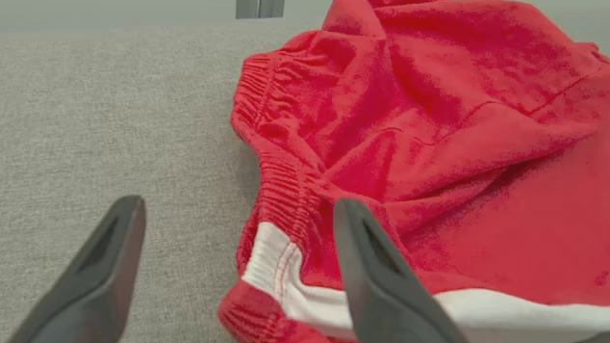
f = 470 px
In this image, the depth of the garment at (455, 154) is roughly 0.216 meters.
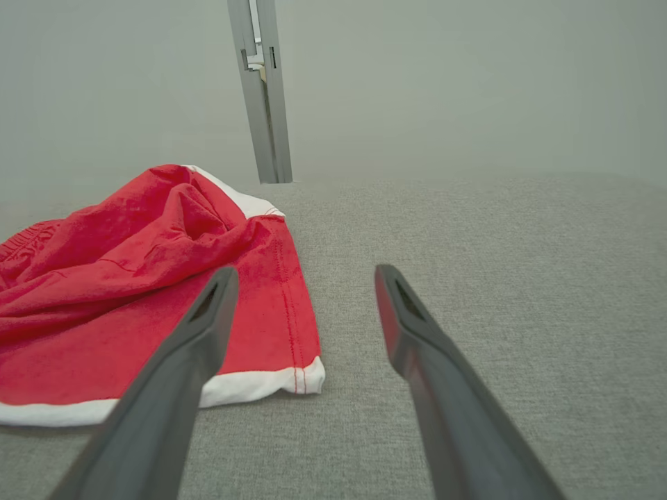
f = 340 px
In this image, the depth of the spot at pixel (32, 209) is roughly 0.410 meters.
